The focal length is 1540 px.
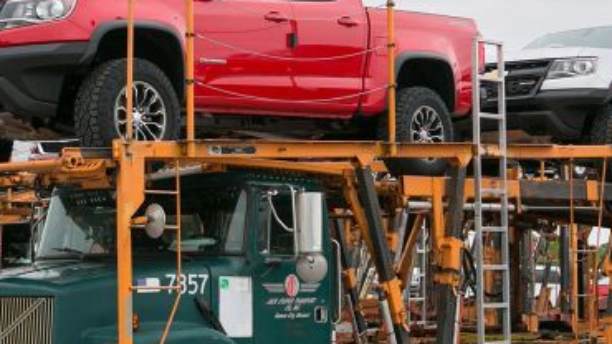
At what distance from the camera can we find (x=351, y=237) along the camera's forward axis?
40.8 feet

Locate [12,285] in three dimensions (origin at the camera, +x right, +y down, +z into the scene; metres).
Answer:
(-1.89, 0.73, 9.94)

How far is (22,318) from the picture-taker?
32.1ft

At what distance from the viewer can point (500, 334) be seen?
1300 cm

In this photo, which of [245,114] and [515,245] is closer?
[245,114]

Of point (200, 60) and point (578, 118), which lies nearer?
point (200, 60)

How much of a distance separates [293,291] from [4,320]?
2.03m

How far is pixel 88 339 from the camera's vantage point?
9.68 metres

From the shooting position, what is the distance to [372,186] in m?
11.1

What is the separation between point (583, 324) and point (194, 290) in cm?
477

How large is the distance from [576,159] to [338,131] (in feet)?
8.14

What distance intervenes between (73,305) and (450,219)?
3.34 metres

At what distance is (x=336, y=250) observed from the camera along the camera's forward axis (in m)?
11.3

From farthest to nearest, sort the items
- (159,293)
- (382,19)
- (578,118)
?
(578,118)
(382,19)
(159,293)

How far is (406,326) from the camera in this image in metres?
11.2

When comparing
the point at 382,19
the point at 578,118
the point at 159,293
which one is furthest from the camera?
the point at 578,118

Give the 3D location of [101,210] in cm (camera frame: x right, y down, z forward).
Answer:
(-141, 27, 1060)

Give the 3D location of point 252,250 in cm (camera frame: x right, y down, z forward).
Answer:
(-37, 54, 1051)

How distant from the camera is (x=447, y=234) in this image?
1179cm

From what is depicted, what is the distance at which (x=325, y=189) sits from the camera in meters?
11.2

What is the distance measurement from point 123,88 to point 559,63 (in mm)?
5844

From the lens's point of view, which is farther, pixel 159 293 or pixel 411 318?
pixel 411 318

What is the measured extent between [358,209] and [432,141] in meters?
1.66
